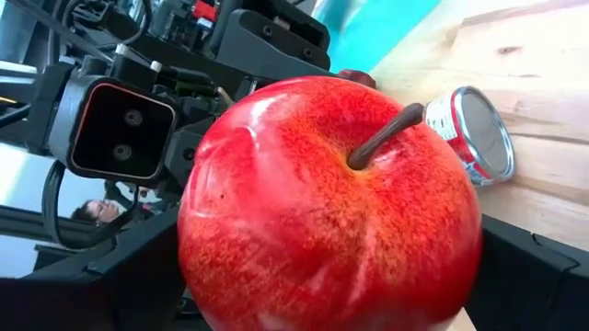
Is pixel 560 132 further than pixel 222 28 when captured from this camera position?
Yes

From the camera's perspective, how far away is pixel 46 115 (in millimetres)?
175

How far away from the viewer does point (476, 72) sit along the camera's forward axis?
0.315 metres

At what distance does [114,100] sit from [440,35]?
381 mm

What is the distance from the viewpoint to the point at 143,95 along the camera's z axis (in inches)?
5.93

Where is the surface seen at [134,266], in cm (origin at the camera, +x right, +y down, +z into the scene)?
(-3.5, 2.3, 6.7)

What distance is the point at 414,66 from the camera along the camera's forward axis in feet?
1.304

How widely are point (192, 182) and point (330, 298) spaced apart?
4.3 centimetres

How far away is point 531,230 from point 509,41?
18.6cm

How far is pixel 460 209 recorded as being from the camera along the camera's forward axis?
0.071 metres

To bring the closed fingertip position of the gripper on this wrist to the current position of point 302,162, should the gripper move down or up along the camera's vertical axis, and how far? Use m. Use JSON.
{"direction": "up", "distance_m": 0.019}

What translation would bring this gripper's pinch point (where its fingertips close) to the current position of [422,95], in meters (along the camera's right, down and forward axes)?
(0.151, -0.103, 0.260)

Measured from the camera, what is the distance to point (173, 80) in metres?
0.256

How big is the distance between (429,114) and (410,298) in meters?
0.216

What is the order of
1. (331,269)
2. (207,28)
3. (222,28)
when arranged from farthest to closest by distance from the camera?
(207,28), (222,28), (331,269)

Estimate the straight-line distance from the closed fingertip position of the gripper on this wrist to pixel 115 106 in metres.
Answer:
0.110

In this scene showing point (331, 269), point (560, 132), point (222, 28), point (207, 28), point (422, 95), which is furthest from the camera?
point (207, 28)

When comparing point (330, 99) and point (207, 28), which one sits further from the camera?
point (207, 28)

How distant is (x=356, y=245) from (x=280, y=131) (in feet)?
0.103

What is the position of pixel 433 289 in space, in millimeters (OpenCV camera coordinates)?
(31, 27, 64)

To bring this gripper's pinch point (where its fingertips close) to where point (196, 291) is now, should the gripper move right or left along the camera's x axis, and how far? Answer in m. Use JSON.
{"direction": "left", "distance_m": 0.034}

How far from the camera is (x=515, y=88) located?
27.4cm

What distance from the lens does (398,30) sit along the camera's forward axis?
0.427 m

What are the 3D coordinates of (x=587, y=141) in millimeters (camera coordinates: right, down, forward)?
(218, -16, 219)

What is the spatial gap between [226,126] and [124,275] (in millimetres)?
41

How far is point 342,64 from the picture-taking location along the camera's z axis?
0.521 metres

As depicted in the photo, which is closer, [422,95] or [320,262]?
[320,262]
